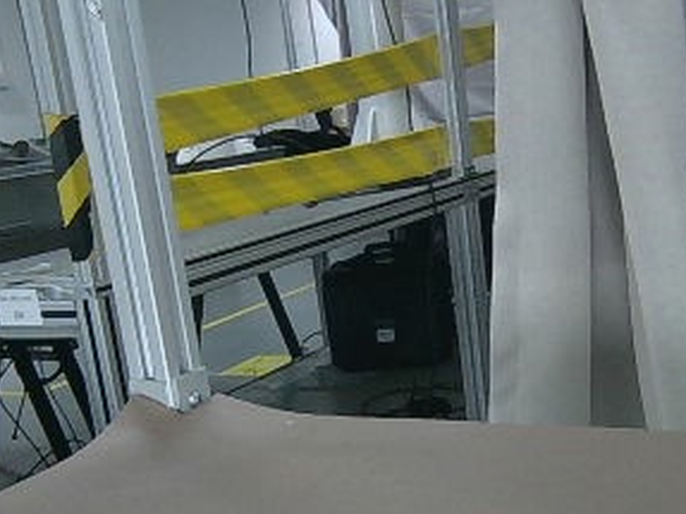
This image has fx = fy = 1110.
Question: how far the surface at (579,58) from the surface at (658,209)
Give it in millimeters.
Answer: The distance is about 161 mm.

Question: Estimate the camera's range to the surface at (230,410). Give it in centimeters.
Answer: About 64.1 cm.

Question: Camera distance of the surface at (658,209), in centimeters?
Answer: 99.8 cm from the camera.

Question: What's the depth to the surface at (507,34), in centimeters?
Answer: Around 107.2 cm.

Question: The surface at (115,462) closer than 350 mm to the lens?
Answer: No

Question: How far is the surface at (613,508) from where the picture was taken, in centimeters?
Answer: It's about 42.9 cm away.

